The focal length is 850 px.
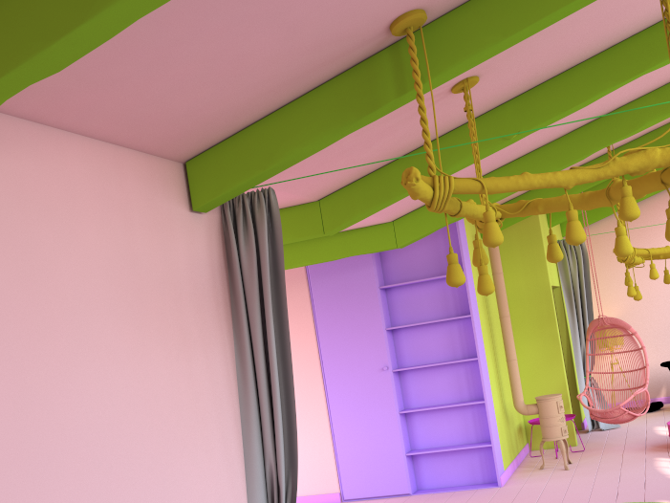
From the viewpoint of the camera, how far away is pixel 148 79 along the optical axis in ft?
12.3

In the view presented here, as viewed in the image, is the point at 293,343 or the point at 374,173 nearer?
the point at 374,173

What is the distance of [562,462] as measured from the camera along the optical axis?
975 centimetres

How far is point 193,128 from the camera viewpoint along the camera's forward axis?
4.44 m

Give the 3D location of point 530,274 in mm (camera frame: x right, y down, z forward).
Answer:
(2575, 307, 11035)

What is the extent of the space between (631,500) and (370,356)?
325cm

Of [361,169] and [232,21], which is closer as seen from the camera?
[232,21]

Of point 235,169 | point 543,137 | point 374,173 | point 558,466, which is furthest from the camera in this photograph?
point 558,466

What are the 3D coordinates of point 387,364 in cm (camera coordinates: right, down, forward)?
(59, 126, 937)

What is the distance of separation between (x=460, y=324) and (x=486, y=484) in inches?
70.1

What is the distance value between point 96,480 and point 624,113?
6.08 meters

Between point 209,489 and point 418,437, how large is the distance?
17.5ft

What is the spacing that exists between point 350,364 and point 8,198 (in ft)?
21.0

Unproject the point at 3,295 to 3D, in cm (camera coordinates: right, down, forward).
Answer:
(-128, 17, 333)

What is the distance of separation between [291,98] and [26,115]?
143cm

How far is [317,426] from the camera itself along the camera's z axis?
9649 millimetres

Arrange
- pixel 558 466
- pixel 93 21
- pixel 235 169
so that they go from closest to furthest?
pixel 93 21 → pixel 235 169 → pixel 558 466

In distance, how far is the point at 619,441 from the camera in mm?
10553

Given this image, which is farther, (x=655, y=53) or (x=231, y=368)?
(x=655, y=53)

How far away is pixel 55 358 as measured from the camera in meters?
3.53

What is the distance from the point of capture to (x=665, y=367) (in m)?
13.4

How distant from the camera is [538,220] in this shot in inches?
434

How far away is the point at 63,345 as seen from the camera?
11.8ft
